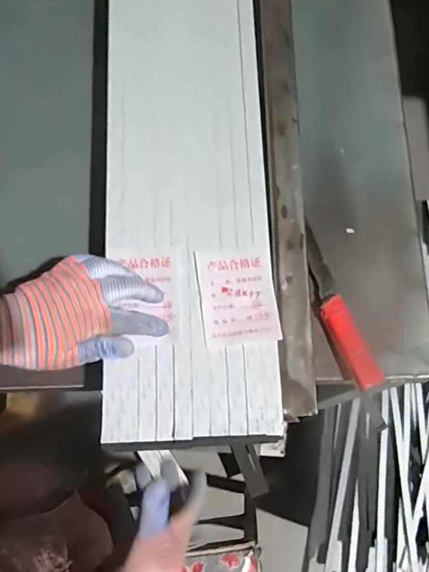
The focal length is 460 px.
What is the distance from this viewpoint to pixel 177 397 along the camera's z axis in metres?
0.434

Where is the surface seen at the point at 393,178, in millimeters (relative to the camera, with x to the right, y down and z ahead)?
(241, -130, 647)

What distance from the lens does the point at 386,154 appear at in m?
0.652

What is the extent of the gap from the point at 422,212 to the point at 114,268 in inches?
50.96

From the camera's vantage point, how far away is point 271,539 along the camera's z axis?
47.44 inches

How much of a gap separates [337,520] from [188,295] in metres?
1.003

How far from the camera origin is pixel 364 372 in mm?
514

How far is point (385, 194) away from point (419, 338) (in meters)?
0.205

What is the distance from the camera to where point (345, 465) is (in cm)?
121.3

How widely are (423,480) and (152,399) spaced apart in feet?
3.558

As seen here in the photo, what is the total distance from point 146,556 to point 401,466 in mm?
1023

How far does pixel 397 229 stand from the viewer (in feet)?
1.992

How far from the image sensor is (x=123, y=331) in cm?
43.2

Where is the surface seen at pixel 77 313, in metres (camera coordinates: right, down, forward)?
(-0.122, 0.033, 0.412)

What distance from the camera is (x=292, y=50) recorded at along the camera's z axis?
592mm

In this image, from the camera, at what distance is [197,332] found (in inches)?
18.20

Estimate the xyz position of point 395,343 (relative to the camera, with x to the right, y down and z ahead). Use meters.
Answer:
(0.216, 0.079, 0.543)
